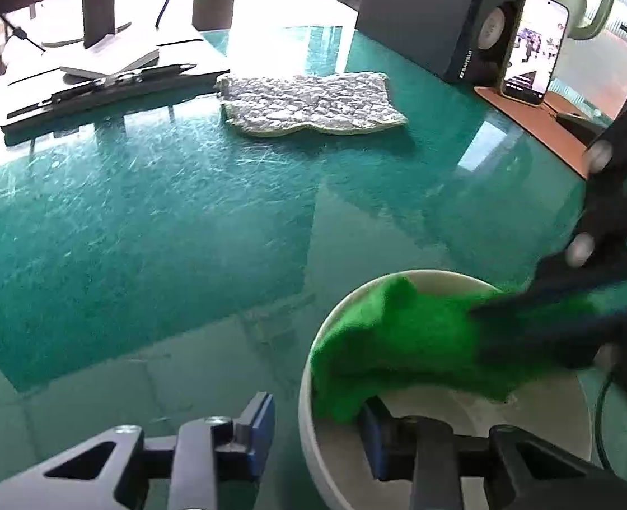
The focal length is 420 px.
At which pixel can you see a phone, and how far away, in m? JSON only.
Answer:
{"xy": [537, 49], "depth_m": 0.436}

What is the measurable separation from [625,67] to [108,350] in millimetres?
1799

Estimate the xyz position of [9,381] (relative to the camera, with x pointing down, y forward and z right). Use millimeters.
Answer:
(54, 150, -143)

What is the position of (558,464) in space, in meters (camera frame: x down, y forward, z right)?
(0.043, 0.070, 0.053)

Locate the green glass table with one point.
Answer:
[114, 228]

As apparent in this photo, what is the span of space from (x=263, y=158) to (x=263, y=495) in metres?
0.218

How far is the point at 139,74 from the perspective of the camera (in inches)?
12.72

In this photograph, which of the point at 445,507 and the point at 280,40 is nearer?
the point at 445,507

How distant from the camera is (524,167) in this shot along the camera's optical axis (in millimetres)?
363

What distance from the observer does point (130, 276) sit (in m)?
0.203

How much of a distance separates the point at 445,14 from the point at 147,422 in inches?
20.10

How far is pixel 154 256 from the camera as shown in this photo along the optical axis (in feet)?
0.703

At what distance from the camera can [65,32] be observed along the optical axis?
58.9 centimetres

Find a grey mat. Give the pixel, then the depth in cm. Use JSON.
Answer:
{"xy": [310, 102], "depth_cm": 34.6}

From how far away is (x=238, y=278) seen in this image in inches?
8.44

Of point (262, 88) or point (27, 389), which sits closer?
point (27, 389)

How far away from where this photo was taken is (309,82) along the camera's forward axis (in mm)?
368

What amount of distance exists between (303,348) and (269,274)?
0.046 metres

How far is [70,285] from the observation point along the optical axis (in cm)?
19.3

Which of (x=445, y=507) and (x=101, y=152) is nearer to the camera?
(x=445, y=507)
